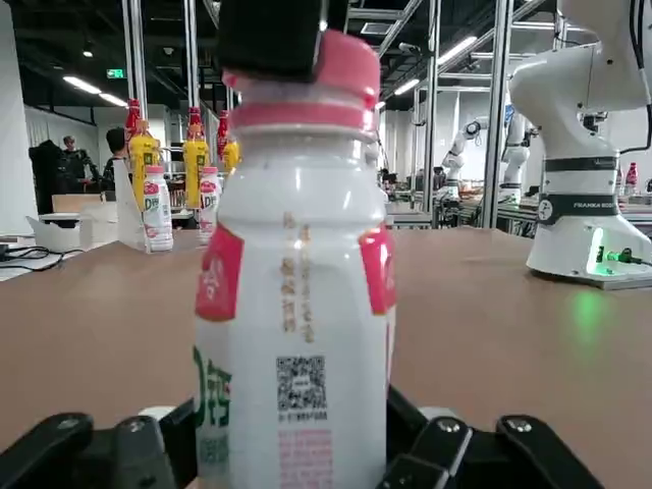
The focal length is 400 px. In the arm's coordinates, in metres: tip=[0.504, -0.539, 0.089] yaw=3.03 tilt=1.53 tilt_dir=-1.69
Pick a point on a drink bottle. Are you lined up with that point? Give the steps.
Drink bottle: pixel (301, 336)
Spot straight below the gripper: below the image
Error right in the image ≈ 0.003 m
Error up in the image ≈ -0.055 m (measured parallel to the ground, though from here the point appears above the landing spot)
Image right, in the arm's axes = (cos(yaw), sin(yaw)) = (cos(3.03), sin(3.03)) = (-0.994, 0.111)
Image up, in the arm's axes = (-sin(yaw), cos(yaw)) = (-0.111, -0.994)
Move = error right × image right + error up × image up = 0.003 × (-0.994, 0.111) + (-0.055) × (-0.111, -0.994) = (0.003, 0.055) m
Target = tip + move = (0.504, -0.539) + (0.003, 0.055) = (0.507, -0.484) m
Length of the move = √(0.003² + 0.055²) = 0.055 m
Lined up (within 0.02 m)? 0.055 ≥ 0.02, so no
